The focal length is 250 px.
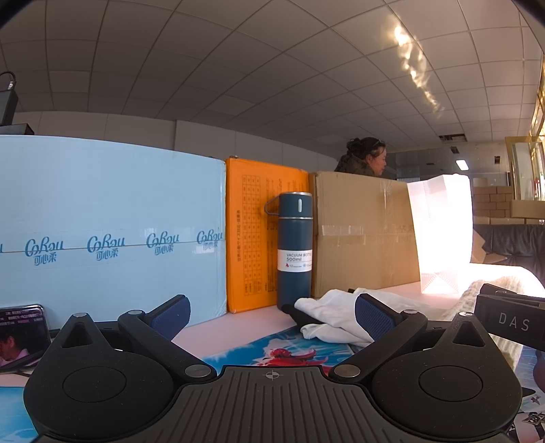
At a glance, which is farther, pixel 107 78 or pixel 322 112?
pixel 322 112

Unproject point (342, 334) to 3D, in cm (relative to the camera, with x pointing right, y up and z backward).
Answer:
(9.5, -13.7, -32.4)

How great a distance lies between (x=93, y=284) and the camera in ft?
0.85

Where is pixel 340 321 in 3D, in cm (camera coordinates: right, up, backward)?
(9.7, -12.7, -34.9)

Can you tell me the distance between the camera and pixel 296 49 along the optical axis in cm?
205.2

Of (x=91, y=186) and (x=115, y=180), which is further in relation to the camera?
(x=115, y=180)

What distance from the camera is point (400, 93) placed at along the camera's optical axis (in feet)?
8.75

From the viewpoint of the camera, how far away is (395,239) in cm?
61.0

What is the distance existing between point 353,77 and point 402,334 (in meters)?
3.20

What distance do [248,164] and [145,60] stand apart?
2.64 m

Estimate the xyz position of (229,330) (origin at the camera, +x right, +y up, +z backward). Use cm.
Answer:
(-6.9, -14.9, -37.6)

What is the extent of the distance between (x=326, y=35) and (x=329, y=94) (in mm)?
1208

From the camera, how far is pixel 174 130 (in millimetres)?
3715

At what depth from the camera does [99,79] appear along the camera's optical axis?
6.795 feet

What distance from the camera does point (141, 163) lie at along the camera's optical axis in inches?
12.35

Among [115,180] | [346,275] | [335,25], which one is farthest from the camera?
[335,25]

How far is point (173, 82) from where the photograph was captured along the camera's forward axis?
256.0 centimetres

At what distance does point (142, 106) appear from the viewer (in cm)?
302.5

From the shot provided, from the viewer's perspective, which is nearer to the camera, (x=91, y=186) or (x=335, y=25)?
(x=91, y=186)

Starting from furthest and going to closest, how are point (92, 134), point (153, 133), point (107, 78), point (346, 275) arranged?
point (153, 133) > point (92, 134) > point (107, 78) > point (346, 275)

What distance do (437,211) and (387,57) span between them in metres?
2.48

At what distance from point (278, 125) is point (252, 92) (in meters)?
1.25

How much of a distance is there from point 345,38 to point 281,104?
1636mm
